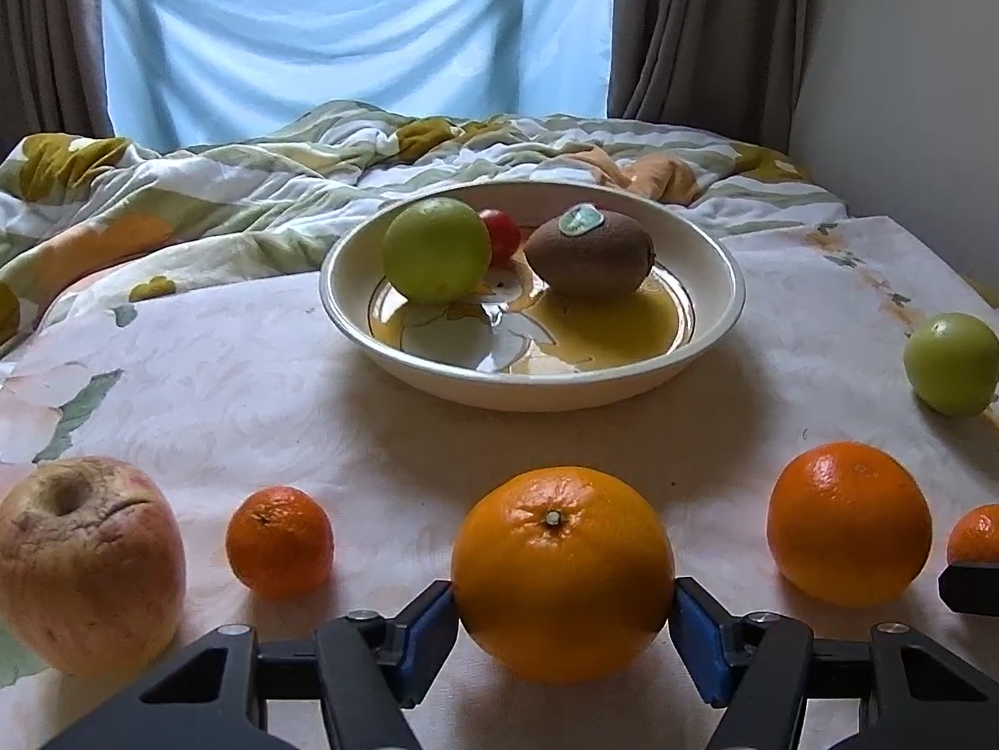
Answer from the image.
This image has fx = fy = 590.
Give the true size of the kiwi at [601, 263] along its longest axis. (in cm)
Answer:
I'd guess 6.2cm.
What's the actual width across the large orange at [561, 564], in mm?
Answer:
I'd say 51mm.
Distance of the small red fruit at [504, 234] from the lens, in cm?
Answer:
Looks like 29.6cm.
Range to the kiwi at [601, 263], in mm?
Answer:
Approximately 259mm.
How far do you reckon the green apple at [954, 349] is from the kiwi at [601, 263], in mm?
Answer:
Somewhere around 174mm.
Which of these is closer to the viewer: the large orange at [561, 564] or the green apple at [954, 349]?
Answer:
The nearer one is the large orange.
